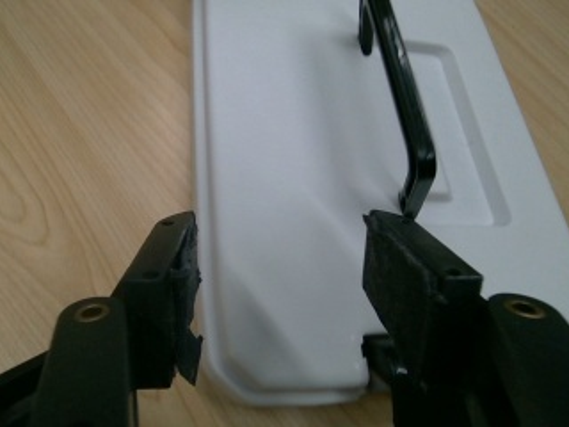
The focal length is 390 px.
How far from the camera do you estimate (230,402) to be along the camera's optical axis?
0.148m

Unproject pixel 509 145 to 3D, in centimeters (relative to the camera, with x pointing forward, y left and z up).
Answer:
(21.3, -11.7, 3.6)

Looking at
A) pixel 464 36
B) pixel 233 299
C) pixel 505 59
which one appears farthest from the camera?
pixel 505 59

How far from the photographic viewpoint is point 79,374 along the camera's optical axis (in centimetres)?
5.1

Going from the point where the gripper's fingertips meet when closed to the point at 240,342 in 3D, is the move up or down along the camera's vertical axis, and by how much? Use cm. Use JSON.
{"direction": "down", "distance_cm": 3.8}

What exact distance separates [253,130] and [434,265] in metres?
0.112

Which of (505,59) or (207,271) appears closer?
(207,271)

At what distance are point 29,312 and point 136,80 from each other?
0.119 m

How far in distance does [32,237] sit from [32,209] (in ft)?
0.041

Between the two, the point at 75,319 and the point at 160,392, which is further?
the point at 160,392

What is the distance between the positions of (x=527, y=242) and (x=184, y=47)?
199 mm

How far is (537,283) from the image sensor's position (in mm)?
183

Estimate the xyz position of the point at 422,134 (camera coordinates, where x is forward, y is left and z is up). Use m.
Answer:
(0.148, -0.051, 0.029)

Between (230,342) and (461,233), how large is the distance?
4.57 inches

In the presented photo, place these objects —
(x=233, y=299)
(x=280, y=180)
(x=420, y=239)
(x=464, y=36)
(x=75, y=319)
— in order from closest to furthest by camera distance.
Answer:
(x=75, y=319), (x=420, y=239), (x=233, y=299), (x=280, y=180), (x=464, y=36)

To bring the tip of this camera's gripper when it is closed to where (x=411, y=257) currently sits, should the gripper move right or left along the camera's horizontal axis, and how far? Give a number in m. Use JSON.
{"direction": "right", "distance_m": 0.027}

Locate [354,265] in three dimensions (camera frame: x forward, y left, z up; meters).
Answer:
(0.156, -0.027, -0.021)

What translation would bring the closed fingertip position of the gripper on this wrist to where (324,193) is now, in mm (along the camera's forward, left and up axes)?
(54, -18, 15)

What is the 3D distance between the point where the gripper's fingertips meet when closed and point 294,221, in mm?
43

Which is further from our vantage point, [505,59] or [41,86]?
[505,59]

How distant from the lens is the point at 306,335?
0.139 m

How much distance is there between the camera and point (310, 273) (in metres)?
0.149

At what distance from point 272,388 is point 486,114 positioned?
0.593 ft

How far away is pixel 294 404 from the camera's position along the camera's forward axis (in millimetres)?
142

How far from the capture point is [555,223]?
0.659ft

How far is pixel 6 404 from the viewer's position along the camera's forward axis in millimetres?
57

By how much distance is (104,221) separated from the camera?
158 millimetres
